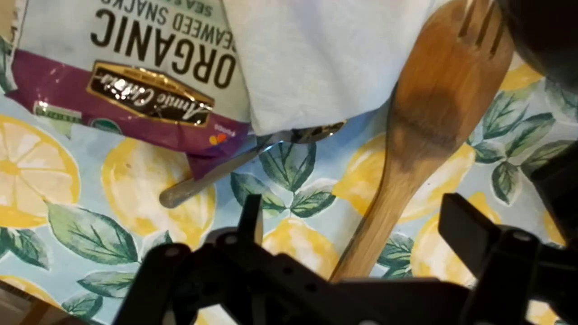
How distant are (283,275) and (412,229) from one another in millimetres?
174

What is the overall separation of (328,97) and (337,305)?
3.63 inches

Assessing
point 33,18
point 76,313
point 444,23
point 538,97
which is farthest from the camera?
point 76,313

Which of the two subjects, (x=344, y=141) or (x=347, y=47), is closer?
(x=347, y=47)

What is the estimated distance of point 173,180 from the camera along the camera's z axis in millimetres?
202

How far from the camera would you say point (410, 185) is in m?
0.212

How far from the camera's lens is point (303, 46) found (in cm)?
13.2

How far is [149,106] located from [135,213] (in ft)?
0.352

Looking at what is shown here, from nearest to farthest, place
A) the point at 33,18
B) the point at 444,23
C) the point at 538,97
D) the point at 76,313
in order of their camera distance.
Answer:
1. the point at 33,18
2. the point at 444,23
3. the point at 538,97
4. the point at 76,313

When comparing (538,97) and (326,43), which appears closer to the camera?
(326,43)

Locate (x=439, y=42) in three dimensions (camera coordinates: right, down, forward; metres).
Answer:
(0.081, -0.067, 0.182)

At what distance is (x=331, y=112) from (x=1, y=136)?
18.3cm

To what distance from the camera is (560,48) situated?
17.0 cm

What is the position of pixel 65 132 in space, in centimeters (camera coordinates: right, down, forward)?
(-12.7, -1.8, 18.6)

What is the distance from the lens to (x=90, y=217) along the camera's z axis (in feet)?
0.676

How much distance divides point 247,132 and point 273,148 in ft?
0.208

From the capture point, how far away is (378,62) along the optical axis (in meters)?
0.153

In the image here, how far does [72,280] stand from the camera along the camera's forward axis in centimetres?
22.3

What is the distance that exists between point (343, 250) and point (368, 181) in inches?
2.16

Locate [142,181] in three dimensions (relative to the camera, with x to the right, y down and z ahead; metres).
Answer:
(-0.090, 0.010, 0.200)

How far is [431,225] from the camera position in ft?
0.782

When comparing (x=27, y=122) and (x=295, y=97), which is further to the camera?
(x=27, y=122)

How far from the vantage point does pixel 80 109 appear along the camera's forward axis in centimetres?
11.9
